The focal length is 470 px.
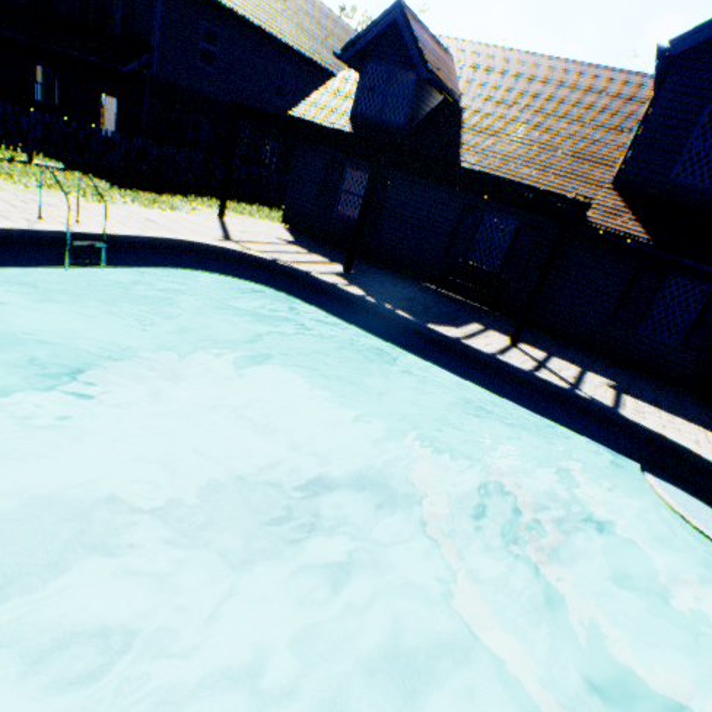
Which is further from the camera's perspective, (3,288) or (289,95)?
(289,95)

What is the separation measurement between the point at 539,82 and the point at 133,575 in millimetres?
17878

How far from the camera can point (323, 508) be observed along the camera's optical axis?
7.50 metres

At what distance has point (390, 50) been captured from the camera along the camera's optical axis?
14.7m

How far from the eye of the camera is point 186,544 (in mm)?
6062

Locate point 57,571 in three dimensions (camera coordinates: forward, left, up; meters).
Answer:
(5.23, 3.41, -2.48)

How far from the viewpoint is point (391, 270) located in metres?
15.3

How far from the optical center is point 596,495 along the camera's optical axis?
793cm

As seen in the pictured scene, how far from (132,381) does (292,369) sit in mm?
3827

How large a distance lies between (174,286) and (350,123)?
847 centimetres

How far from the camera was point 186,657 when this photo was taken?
15.5 ft

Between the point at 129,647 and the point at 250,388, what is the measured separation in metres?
6.31

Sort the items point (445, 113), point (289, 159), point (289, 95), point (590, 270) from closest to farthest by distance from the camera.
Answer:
point (590, 270) → point (445, 113) → point (289, 95) → point (289, 159)

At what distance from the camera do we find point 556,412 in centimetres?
880

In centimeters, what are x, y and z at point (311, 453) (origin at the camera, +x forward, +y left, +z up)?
(889, 85, -190)

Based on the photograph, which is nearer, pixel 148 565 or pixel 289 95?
pixel 148 565

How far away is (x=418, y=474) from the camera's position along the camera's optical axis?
8.81m

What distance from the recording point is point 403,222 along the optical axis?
15.1 metres

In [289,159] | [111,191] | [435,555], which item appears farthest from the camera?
[289,159]

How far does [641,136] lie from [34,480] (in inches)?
565

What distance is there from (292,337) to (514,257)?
6.79 metres

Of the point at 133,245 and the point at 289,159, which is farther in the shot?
the point at 289,159

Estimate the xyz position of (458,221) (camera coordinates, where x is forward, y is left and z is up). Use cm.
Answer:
(1419, -307, 396)
